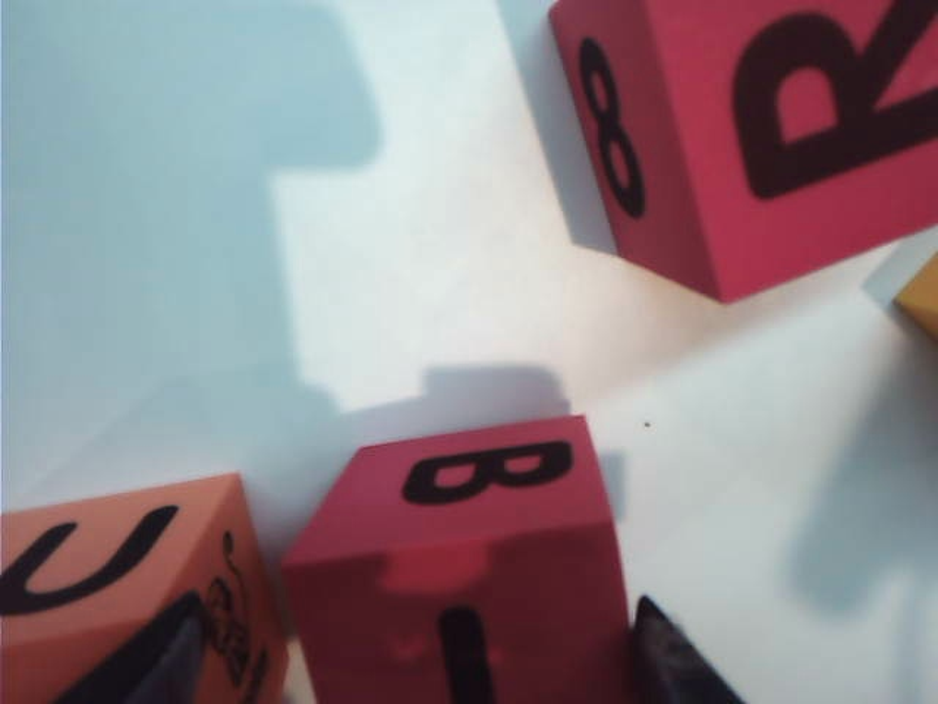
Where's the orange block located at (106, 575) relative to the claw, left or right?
Left, that's it.

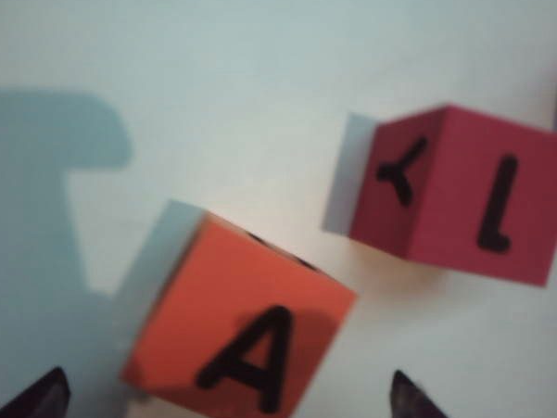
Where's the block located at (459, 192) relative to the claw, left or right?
Right, that's it.

